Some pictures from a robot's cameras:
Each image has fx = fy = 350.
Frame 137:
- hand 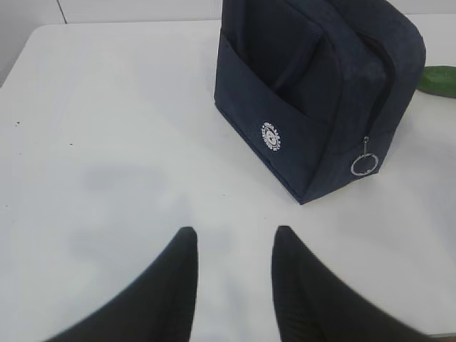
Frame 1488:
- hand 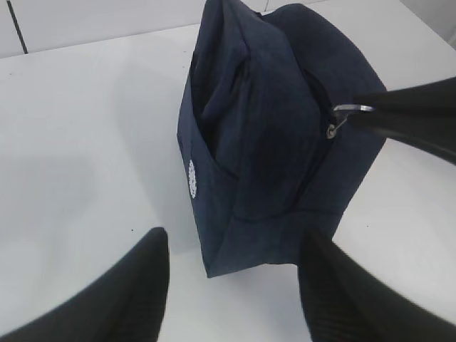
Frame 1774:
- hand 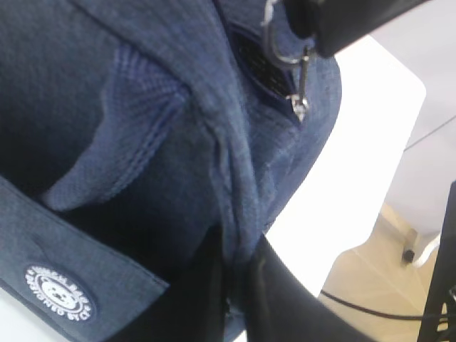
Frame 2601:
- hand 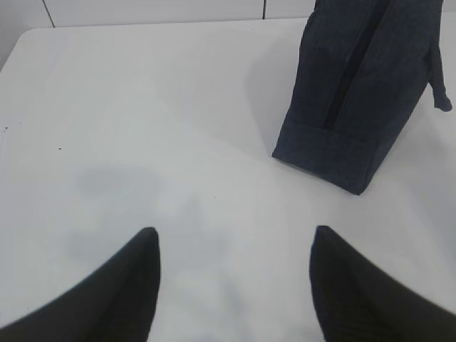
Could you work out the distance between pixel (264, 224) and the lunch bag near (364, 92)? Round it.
17 cm
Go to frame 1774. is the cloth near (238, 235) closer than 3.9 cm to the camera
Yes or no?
no
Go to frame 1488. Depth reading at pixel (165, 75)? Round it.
50 cm
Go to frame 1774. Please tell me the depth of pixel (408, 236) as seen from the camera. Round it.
162 cm
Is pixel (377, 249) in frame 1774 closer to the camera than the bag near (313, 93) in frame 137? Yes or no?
no
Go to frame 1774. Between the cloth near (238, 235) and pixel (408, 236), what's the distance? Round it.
177 cm
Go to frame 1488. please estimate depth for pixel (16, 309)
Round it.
31 cm
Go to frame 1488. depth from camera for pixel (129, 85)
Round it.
48 cm
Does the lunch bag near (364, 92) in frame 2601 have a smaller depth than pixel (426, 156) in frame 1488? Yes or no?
yes
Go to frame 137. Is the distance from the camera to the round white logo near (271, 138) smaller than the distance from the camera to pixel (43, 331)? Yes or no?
no
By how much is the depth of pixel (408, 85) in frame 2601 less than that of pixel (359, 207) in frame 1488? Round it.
12 cm
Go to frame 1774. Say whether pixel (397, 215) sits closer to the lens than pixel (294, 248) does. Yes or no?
no
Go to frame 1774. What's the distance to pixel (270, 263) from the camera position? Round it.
9 cm
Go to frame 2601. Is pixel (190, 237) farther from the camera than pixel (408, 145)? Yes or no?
no
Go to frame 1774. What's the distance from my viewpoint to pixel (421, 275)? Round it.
153 cm
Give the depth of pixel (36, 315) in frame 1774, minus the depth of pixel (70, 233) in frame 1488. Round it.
-15 cm
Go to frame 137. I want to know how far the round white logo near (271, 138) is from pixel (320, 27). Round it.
14 cm
